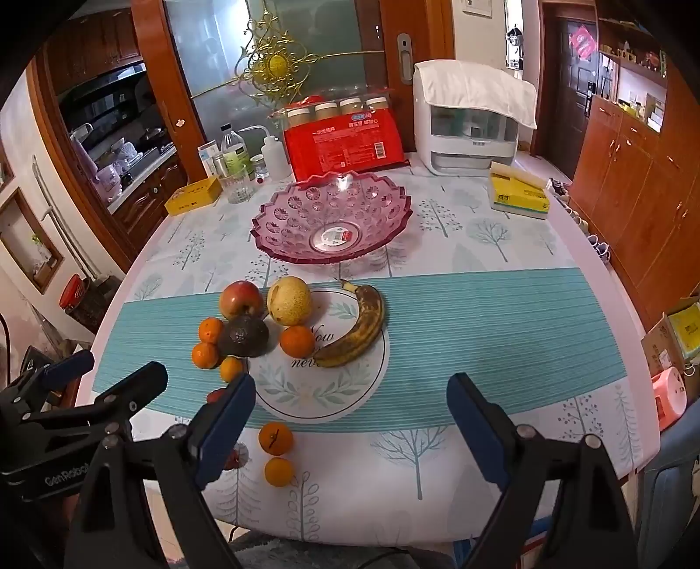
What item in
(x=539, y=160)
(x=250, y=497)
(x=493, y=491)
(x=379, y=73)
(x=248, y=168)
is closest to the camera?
(x=493, y=491)

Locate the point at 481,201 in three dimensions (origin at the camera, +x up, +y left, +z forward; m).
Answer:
(0.222, -0.291, 0.517)

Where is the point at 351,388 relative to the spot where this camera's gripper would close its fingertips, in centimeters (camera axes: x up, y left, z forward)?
(-7.0, 0.0, 18.7)

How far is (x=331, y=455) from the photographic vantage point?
0.877 ft

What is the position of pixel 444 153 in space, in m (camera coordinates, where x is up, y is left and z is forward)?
(0.344, -0.217, 0.528)

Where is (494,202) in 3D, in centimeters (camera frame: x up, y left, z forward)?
(20.9, -30.3, 48.1)

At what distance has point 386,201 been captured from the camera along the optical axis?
47.3 cm

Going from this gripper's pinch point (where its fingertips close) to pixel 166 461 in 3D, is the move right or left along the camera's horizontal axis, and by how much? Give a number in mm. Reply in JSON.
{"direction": "left", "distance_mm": 60}

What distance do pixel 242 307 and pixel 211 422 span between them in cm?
30.1

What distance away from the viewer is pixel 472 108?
1.353 ft

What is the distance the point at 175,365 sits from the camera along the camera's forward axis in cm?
36.0

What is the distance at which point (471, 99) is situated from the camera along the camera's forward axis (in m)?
0.40

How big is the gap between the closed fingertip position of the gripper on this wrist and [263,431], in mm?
200

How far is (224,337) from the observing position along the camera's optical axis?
1.107 ft

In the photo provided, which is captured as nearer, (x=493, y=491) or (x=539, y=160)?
(x=493, y=491)

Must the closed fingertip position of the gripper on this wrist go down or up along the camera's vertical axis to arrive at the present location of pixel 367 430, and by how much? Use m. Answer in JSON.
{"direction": "down", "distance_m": 0.111}

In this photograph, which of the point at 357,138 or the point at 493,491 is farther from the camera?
the point at 357,138

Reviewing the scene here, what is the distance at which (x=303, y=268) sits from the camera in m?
0.45

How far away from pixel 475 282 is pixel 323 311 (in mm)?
239

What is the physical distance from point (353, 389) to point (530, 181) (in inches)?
21.59

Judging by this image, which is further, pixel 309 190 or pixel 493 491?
pixel 309 190

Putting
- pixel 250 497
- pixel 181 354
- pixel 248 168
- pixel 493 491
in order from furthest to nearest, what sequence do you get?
pixel 248 168, pixel 181 354, pixel 250 497, pixel 493 491

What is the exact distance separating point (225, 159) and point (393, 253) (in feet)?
1.92

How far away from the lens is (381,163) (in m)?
0.61

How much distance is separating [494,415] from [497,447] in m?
0.01

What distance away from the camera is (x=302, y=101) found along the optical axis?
536 mm

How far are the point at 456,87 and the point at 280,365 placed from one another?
0.63m
